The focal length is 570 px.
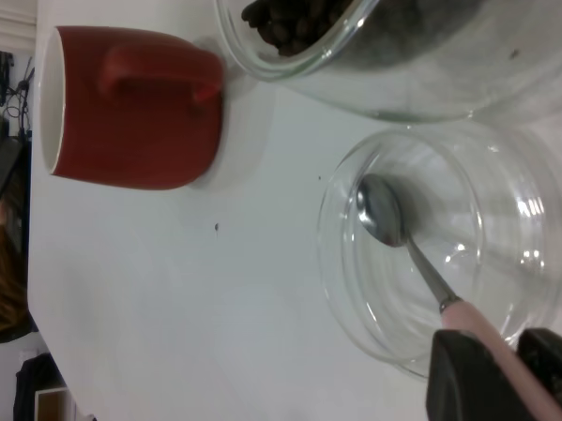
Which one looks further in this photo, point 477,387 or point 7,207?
point 7,207

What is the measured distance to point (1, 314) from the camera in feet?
5.854

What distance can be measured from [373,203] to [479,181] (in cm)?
4.1

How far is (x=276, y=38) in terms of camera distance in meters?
0.146

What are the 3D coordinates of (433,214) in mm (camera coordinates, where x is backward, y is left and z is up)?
(-192, -51, -1)

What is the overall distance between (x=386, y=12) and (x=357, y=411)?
0.545ft

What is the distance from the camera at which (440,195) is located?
19.0 centimetres

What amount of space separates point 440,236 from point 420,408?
0.202 feet

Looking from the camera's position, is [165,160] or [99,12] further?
[99,12]

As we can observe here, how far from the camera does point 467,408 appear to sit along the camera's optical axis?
0.092 meters

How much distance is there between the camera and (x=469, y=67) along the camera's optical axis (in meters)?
0.178

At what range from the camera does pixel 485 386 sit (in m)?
0.099

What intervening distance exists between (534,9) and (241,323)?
0.697 ft

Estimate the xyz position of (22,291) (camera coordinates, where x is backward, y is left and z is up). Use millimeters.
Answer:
(-1737, 787, -247)

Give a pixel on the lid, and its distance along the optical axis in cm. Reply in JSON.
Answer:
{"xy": [335, 260], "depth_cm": 23.9}

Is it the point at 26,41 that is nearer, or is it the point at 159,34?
the point at 159,34

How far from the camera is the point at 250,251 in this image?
301 mm

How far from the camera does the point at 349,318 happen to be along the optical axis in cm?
23.2
